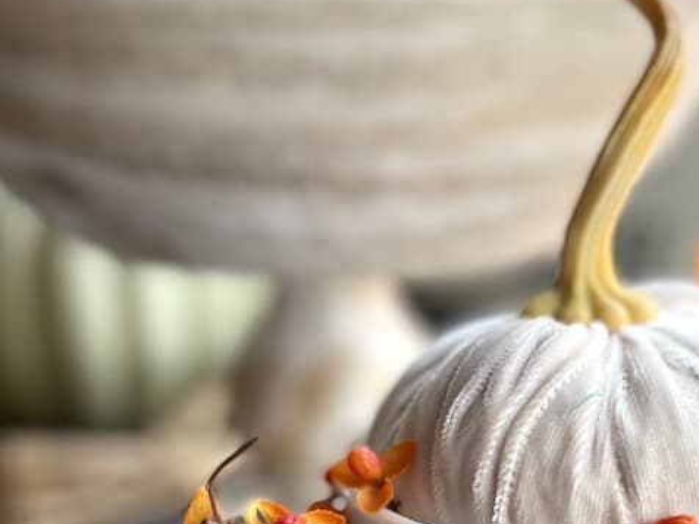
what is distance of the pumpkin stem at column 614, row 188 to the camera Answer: 41.5 cm
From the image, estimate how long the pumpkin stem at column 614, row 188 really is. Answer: 7.4 cm
